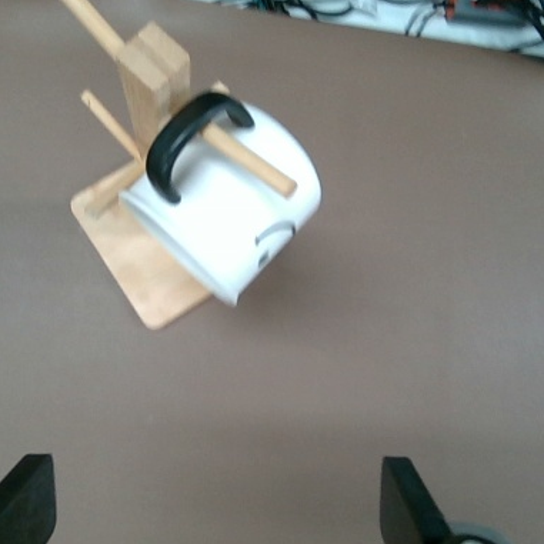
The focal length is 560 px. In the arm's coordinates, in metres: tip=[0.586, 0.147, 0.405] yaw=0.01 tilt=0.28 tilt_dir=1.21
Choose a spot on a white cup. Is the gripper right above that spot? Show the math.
White cup: pixel (230, 222)
Spot straight below the gripper: (204, 407)
Error right in the picture ≈ 0.011 m
Error up in the picture ≈ 0.115 m
Picture right, in the arm's axes = (cos(yaw), sin(yaw)) = (cos(0.01), sin(0.01)) = (1.000, 0.010)
Picture up, in the arm's axes = (-sin(yaw), cos(yaw)) = (-0.010, 1.000)
Move = error right × picture right + error up × picture up = 0.011 × (1.000, 0.010) + 0.115 × (-0.010, 1.000) = (0.010, 0.115) m
Target = tip + move = (0.586, 0.147) + (0.010, 0.115) = (0.596, 0.262) m
Length of the move = √(0.010² + 0.115²) = 0.115 m
Lined up (within 0.02 m)? 0.115 ≥ 0.02, so no
